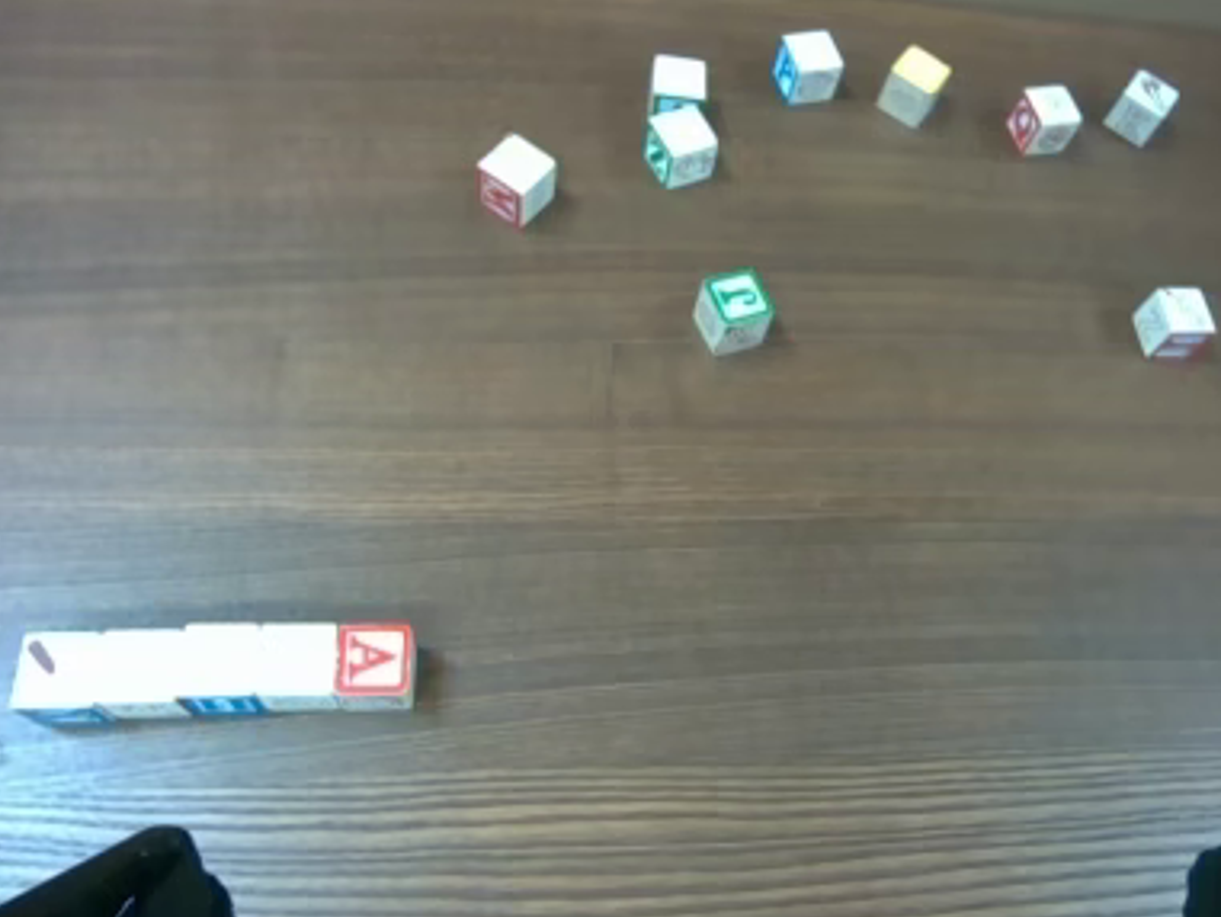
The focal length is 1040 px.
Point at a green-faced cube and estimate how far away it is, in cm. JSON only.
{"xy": [735, 306], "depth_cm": 53.7}
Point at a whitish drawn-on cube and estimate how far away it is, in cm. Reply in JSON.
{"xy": [514, 174], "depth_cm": 54.7}
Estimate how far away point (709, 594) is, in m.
0.503
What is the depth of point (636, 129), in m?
0.612
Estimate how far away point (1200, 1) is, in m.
0.728
